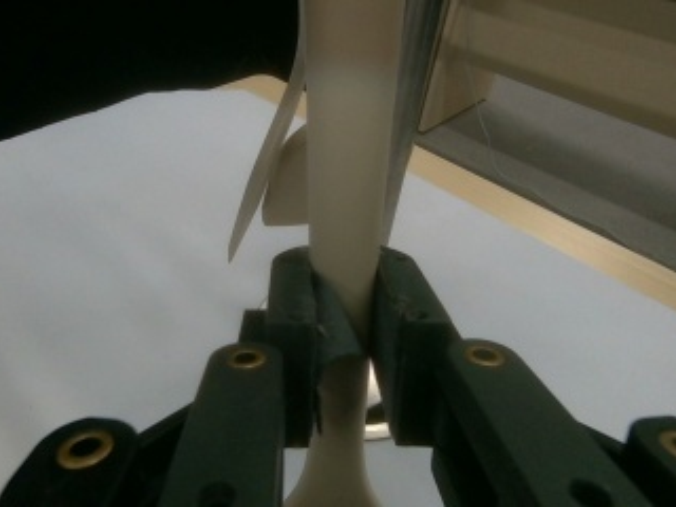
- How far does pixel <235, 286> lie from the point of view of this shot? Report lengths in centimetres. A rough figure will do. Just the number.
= 37
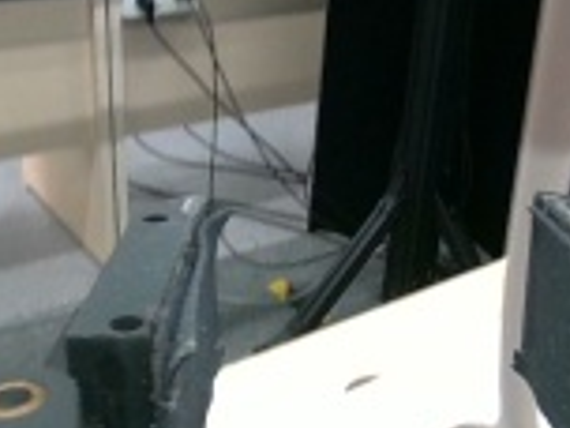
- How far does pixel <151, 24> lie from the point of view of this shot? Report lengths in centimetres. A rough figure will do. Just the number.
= 158
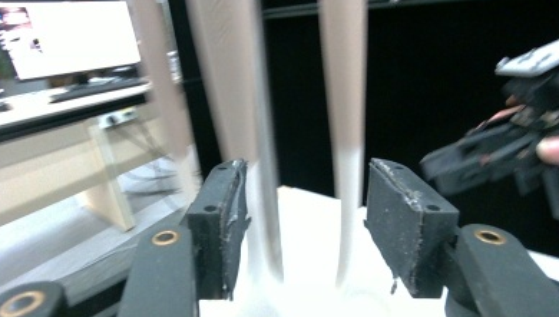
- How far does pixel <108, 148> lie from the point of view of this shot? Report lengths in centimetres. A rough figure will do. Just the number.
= 146
